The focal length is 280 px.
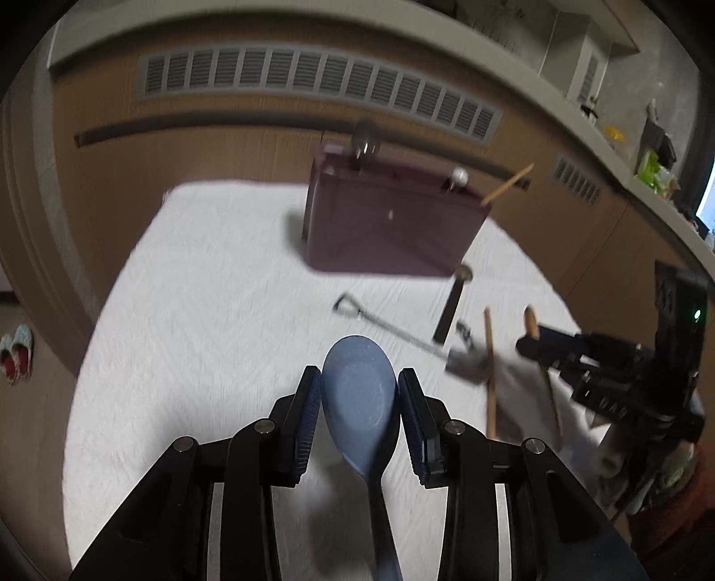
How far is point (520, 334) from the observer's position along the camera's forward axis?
0.28m

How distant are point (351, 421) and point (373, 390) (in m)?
0.02

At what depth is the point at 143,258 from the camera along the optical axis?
218 millimetres

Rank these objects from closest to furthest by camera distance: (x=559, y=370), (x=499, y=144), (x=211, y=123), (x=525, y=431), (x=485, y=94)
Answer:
(x=559, y=370)
(x=525, y=431)
(x=211, y=123)
(x=485, y=94)
(x=499, y=144)

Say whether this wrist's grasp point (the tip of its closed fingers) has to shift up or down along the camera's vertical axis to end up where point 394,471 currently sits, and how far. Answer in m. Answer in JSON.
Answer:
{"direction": "down", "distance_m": 0.075}

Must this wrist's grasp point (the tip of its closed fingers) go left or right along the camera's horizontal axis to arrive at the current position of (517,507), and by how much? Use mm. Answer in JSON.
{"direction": "right", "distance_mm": 44}

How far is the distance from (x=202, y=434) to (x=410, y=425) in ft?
0.43

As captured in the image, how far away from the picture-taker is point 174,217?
27.3cm

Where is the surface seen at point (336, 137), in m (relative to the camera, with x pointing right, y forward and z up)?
(-0.032, 0.355, 0.243)

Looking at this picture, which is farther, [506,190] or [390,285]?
[506,190]

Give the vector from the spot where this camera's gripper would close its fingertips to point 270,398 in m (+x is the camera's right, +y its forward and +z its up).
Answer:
(-0.058, 0.038, -0.030)

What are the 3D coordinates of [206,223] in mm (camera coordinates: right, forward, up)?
(-180, 280, 93)

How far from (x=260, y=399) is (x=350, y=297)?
0.13 metres

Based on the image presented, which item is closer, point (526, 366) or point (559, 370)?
point (559, 370)

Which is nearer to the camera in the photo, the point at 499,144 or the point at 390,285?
the point at 390,285

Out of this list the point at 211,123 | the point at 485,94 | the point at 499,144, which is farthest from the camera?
the point at 499,144

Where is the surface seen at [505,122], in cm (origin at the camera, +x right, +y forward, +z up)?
(26.1, 36.0, 32.0)

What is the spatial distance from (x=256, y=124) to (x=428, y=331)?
35.7 cm

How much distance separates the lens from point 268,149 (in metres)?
0.34

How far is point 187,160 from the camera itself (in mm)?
314

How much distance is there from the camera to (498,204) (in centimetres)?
49.5

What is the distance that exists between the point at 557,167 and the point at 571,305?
50.0cm

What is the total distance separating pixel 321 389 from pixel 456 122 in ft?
1.45

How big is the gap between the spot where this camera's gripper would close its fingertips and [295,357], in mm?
80

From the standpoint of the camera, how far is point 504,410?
0.20 meters

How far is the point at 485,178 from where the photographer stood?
44.8 cm

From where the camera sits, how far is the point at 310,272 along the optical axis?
265mm
